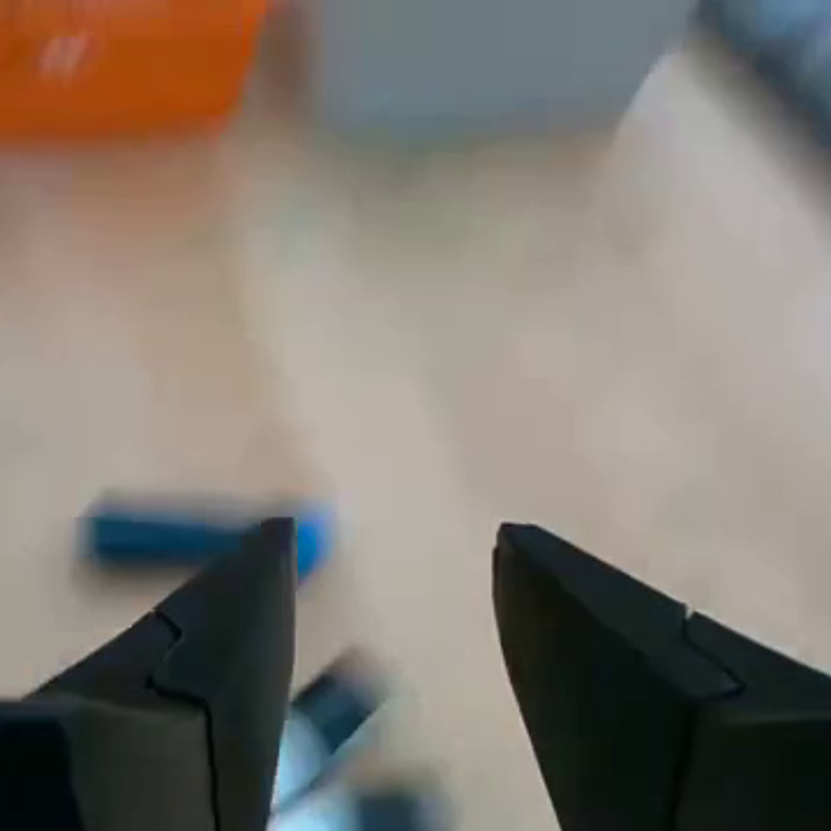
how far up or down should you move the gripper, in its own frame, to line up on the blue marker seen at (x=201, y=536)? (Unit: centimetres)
4.6 down
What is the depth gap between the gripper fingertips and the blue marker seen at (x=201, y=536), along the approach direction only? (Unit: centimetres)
8.3
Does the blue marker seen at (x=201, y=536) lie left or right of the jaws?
left
